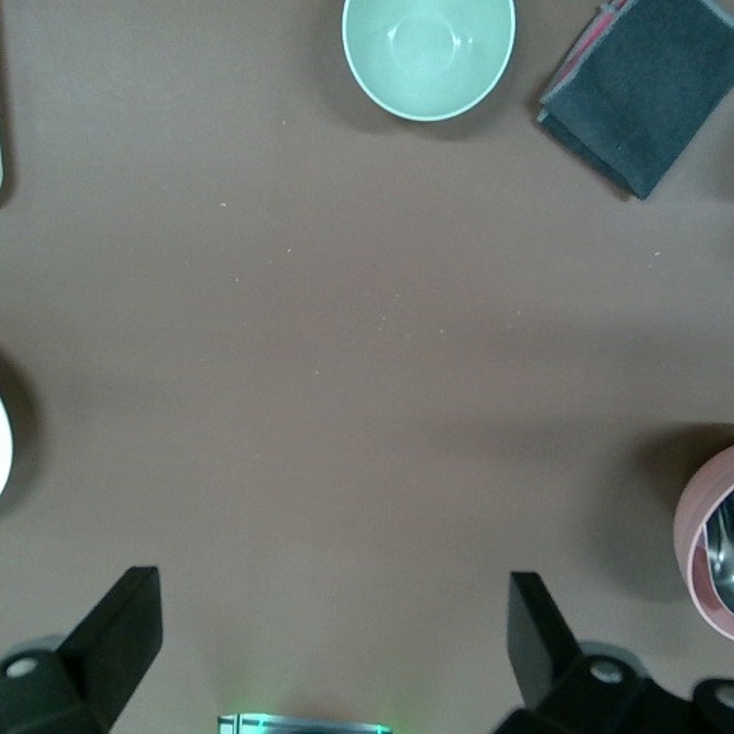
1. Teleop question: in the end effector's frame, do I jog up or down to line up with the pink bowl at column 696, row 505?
Down.
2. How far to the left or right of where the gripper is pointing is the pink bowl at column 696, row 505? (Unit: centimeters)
Right: 28.4 cm.
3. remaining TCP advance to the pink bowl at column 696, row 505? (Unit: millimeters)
About 324 mm.
